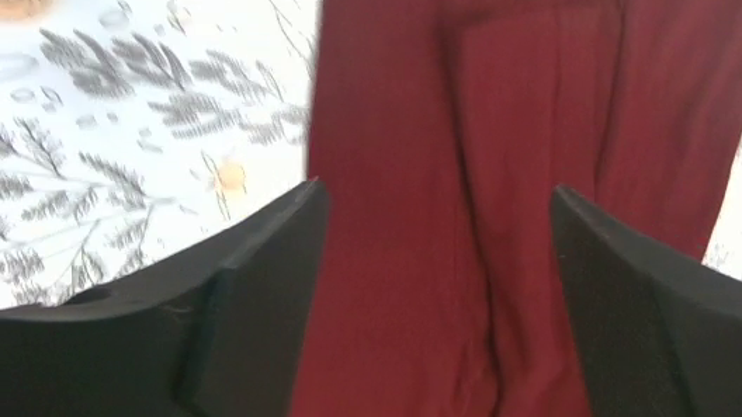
Would a leftward move of the gripper carry it toward the maroon cloth at (x=529, y=34)? Answer yes or no. Answer: no
Is 0.25 meters forward too short, in the sense that the gripper's fingertips would stop short of the maroon cloth at (x=529, y=34)? Answer yes or no. Answer: no
